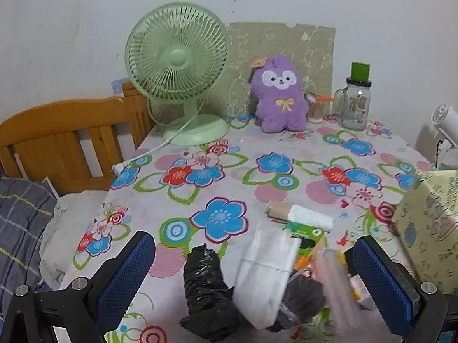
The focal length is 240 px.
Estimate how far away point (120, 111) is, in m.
0.624
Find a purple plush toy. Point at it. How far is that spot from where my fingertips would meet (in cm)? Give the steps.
Where the fingertips would meet: pixel (252, 227), depth ≈ 13.1 cm
Purple plush toy: pixel (277, 82), depth ≈ 58.6 cm
Forward = object depth - fingertip depth = 58.6 - 13.1 = 45.5 cm
Right of the fingertips ≈ 6.3 cm
Down from the fingertips ≈ -24.7 cm
Straight-line distance = sqrt(forward^2 + right^2 + down^2) = sqrt(45.5^2 + 6.3^2 + (-24.7)^2) = 52.2 cm
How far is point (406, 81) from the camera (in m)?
0.696
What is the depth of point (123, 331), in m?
0.179
